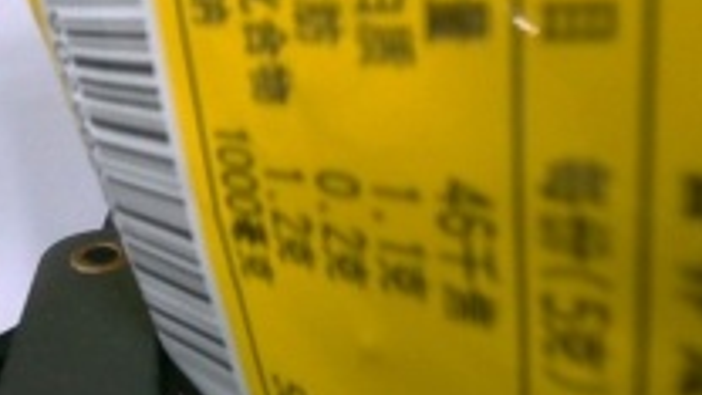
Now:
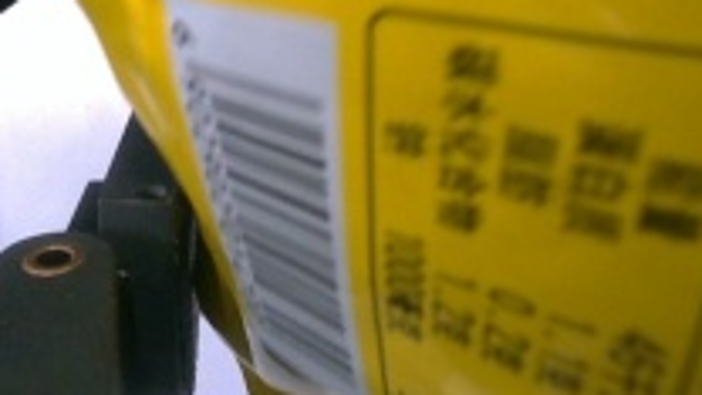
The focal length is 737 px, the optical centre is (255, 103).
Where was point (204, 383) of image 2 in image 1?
hidden
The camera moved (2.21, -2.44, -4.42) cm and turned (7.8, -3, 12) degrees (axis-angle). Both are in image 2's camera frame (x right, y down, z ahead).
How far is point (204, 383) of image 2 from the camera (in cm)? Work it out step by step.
Match in image 1: hidden, so can't triangulate
Estimated depth ≈ 22.5 cm
